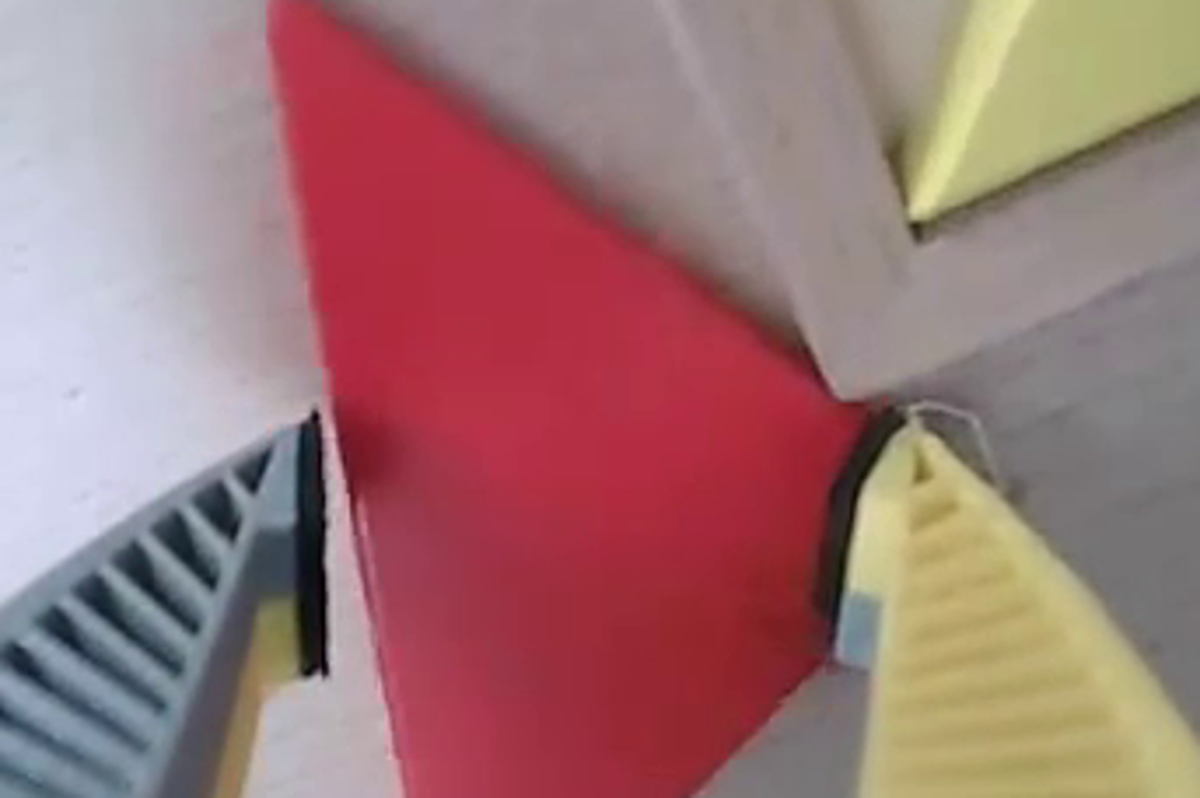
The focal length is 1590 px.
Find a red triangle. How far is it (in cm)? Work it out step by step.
Pixel: (593, 467)
Endpoints: (353, 504), (859, 413)
Span in pixels = √((859 - 353)² + (504 - 413)²) = 514 px
Actual span ≈ 4.1 cm
Depth = focal length · actual span / span in pixels = 1590 · 4.1 / 514 = 12.7 cm
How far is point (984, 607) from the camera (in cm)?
10.5
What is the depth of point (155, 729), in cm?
9.1
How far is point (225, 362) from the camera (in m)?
0.128
